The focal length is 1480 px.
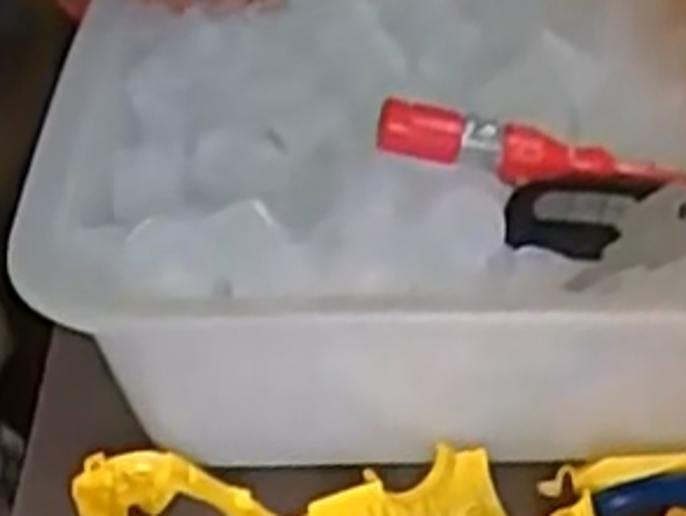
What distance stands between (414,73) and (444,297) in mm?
148

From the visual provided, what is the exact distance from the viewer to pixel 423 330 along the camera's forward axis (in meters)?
0.45

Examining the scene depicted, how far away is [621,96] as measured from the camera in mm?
548

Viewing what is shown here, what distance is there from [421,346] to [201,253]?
8.1 cm

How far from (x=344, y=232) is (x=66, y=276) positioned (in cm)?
9.2

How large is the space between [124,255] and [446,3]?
217 millimetres

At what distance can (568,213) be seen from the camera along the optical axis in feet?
1.61

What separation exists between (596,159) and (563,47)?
0.193 feet

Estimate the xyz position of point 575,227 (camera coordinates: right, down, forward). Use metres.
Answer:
(0.076, -0.010, 0.485)

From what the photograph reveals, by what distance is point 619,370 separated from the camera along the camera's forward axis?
478 millimetres

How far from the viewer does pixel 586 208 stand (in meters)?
0.49

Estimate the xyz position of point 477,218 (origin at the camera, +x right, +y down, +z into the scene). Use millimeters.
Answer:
(45, -13, 494)

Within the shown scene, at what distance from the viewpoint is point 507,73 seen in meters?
0.55

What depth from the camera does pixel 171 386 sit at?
478 millimetres

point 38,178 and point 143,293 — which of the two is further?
point 38,178

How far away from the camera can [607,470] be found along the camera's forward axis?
0.49 m

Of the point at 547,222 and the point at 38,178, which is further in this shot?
the point at 38,178

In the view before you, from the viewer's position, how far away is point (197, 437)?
0.50m

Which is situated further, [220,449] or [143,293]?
[220,449]

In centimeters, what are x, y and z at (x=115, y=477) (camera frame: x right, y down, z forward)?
(-7.8, 7.5, 50.3)

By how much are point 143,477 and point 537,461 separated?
138 millimetres
